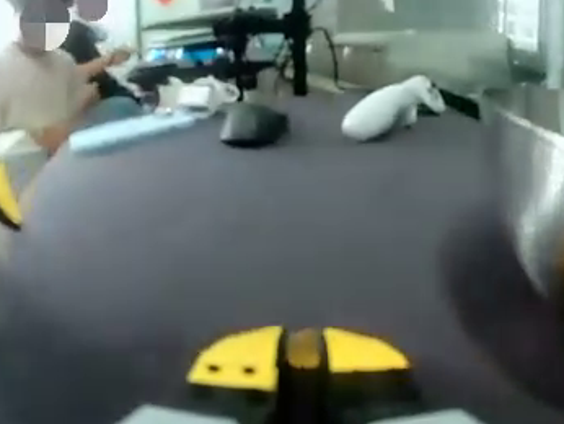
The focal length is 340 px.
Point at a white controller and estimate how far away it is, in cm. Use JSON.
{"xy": [395, 108], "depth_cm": 38.0}
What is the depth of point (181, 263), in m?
0.173
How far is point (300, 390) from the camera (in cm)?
10.5
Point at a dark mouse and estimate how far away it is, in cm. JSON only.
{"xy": [251, 121], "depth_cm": 35.3}
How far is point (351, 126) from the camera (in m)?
0.355
